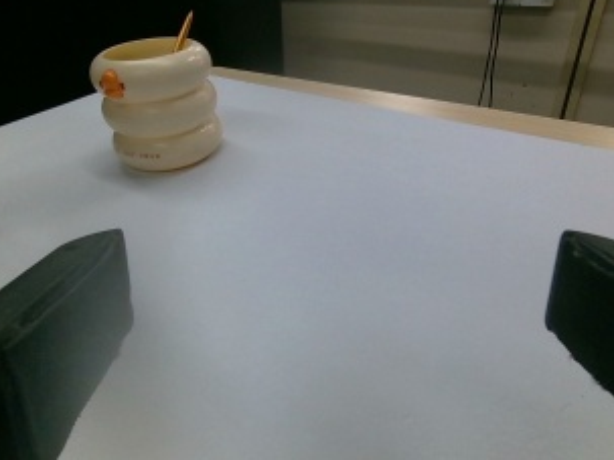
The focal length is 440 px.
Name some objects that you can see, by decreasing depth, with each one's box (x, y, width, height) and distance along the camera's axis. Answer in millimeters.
1. cream ceramic cup: [113, 116, 110, 54], 385 mm
2. cream ceramic cup: [101, 79, 116, 59], 366 mm
3. cream ceramic cup: [89, 36, 122, 67], 344 mm

